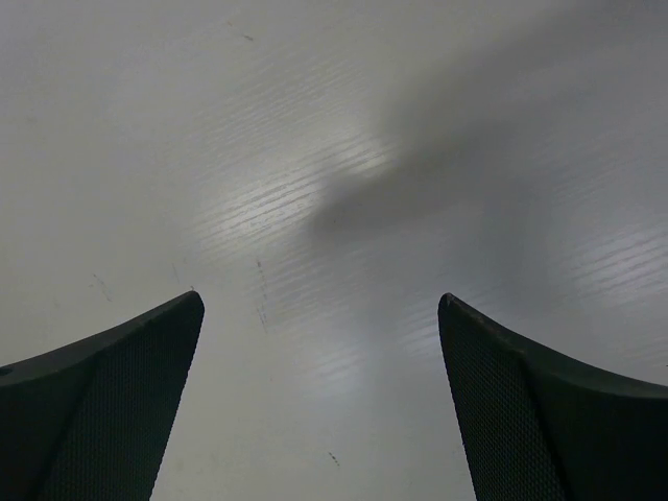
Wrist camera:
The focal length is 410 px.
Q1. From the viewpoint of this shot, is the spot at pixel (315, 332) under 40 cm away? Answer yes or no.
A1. yes

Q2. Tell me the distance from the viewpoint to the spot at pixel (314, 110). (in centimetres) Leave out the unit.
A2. 21.1

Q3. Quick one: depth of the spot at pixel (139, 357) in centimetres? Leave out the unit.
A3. 10.2

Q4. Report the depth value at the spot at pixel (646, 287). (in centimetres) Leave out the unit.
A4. 20.6

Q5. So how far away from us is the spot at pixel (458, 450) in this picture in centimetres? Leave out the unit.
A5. 24.9

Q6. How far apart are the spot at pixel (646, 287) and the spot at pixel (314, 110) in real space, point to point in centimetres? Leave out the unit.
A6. 19.2

